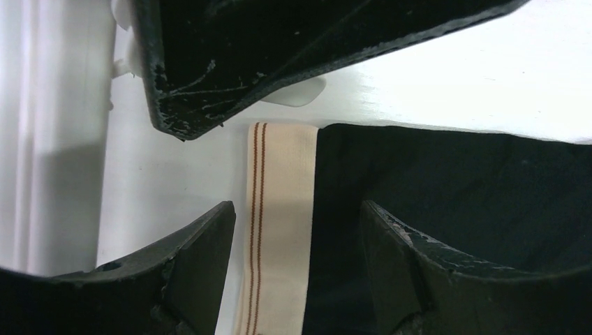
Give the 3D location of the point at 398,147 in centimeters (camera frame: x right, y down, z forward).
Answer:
(5.0, -1.1, 15.5)

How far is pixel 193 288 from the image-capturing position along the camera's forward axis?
0.296 ft

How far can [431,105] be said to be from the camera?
0.154 meters

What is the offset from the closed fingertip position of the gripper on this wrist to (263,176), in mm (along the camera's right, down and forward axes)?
(-17, -14, 8)

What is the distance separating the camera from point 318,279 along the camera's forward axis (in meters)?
0.164

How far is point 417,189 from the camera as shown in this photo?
157 mm

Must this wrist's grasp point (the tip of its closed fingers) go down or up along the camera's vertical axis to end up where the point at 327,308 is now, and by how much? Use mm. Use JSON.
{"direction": "down", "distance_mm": 60}

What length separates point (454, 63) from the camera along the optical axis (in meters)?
0.152

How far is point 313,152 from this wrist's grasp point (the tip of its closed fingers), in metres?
0.029

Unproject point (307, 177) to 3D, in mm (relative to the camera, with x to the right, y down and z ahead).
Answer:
(3, 5, 156)

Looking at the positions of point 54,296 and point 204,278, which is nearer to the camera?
point 54,296

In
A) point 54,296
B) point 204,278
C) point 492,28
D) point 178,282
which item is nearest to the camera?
point 54,296

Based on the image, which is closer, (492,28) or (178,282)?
(178,282)

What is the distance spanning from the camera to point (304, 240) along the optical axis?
16.2 cm

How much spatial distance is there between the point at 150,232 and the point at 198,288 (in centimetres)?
8.8

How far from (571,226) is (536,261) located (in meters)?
0.025

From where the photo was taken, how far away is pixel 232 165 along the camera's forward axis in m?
0.161

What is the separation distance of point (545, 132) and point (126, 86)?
22.0 cm

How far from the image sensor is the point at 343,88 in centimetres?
15.5

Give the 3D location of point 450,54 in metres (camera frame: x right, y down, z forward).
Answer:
(0.076, -0.058, 0.151)

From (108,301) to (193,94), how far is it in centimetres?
4.3

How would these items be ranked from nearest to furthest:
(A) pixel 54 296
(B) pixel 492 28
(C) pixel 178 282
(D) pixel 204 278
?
1. (A) pixel 54 296
2. (C) pixel 178 282
3. (D) pixel 204 278
4. (B) pixel 492 28

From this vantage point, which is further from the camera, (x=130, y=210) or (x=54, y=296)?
(x=130, y=210)

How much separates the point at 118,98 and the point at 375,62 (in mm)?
136

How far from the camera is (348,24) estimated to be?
0.173 ft

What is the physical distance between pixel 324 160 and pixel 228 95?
93mm

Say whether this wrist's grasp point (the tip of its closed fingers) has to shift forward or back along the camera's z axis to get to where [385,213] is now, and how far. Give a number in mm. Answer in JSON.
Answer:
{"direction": "back", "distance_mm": 28}
